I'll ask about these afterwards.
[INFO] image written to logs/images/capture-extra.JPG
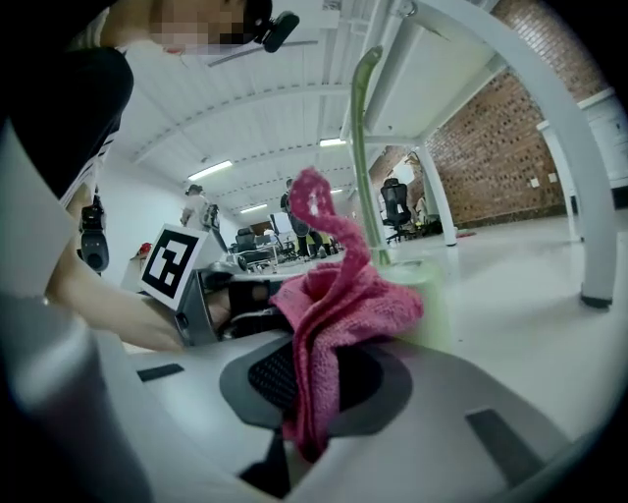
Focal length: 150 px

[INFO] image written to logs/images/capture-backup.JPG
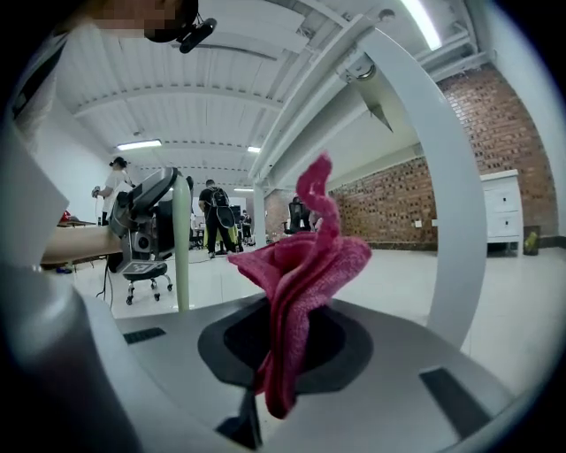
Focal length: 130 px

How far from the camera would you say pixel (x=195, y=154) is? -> 10.7 ft
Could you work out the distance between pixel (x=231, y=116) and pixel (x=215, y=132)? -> 2.2 ft
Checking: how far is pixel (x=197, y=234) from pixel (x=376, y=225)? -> 17.4 ft
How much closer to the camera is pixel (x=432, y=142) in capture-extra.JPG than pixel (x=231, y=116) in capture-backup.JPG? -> 1.2 ft
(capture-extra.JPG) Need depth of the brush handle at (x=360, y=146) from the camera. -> 0.5 ft
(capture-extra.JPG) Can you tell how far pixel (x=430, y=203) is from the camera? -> 6.2 ft
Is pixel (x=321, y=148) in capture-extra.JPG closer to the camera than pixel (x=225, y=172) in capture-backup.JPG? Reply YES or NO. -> YES
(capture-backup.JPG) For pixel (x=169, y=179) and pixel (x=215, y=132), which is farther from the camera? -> pixel (x=215, y=132)
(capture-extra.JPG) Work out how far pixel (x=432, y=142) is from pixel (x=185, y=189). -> 20.0 ft
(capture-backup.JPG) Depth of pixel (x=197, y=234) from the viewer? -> 14.2 ft
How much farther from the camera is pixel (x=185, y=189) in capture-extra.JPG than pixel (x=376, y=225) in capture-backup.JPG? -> 4.1 ft
